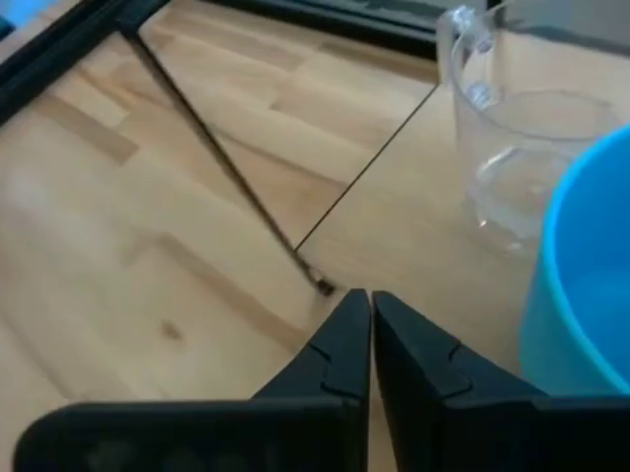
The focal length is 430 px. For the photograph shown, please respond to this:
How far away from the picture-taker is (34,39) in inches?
20.74

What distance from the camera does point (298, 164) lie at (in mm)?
324

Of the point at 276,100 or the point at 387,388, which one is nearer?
the point at 387,388

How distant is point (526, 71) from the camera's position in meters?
0.248

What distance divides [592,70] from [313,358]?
260 millimetres

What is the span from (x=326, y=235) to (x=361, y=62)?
207mm

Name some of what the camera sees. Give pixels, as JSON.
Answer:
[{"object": "clear cup", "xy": [551, 118]}]

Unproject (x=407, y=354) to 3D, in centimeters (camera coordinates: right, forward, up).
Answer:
(1.6, 7.4, -2.1)

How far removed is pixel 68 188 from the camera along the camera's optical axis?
399mm

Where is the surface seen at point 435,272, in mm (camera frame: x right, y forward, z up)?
(57, 199, -17)

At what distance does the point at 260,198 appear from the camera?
31.8 cm

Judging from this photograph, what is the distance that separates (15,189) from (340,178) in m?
0.329

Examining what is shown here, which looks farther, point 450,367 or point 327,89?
point 327,89

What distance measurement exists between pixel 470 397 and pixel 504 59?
258mm

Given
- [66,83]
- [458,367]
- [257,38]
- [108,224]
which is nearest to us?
[458,367]

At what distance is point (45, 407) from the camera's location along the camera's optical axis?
28.3cm

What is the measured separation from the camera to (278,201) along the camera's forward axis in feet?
1.022

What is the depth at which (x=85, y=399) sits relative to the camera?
277 mm
